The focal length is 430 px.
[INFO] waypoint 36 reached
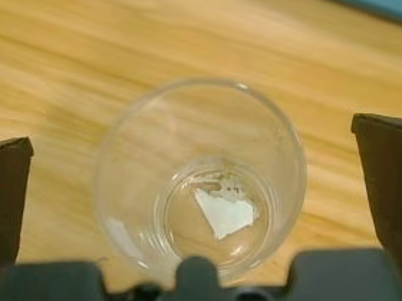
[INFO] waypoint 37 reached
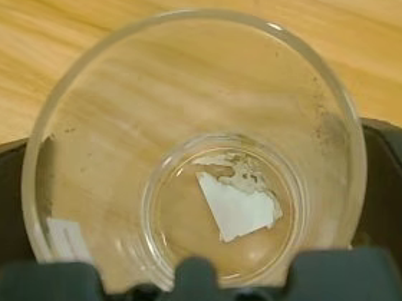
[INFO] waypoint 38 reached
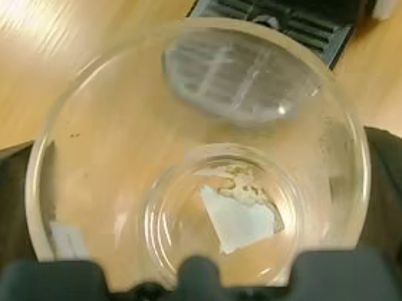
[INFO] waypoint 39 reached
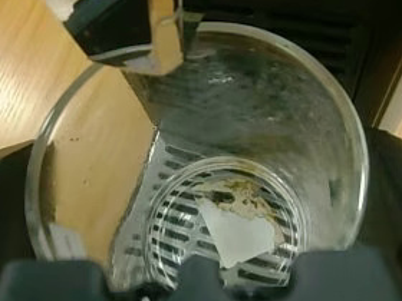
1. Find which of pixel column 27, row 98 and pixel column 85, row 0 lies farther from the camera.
pixel column 27, row 98
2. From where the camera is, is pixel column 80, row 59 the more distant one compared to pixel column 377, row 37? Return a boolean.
true
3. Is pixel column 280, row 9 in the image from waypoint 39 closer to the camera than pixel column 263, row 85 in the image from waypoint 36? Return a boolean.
true
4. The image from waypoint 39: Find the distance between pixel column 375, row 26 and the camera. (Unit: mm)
90
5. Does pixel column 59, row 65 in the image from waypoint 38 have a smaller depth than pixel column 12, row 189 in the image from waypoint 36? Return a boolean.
false
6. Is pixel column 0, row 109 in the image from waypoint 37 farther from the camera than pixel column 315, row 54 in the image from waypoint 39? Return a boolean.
true
